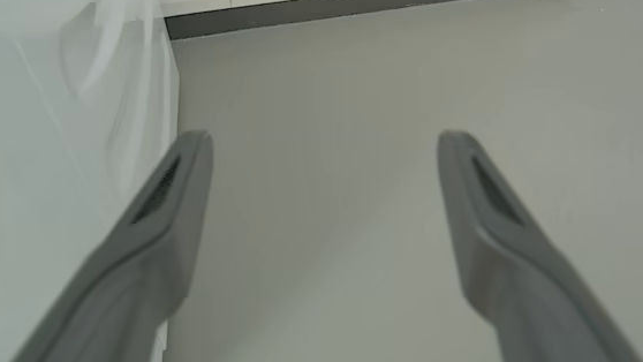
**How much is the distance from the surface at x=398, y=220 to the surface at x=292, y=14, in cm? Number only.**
45.0

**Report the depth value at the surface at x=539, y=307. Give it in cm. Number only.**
8.1

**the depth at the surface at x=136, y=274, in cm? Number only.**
8.2

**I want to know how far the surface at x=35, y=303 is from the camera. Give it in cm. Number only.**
37.3

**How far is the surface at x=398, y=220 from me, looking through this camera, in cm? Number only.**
65.6

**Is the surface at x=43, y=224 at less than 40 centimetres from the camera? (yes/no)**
Yes

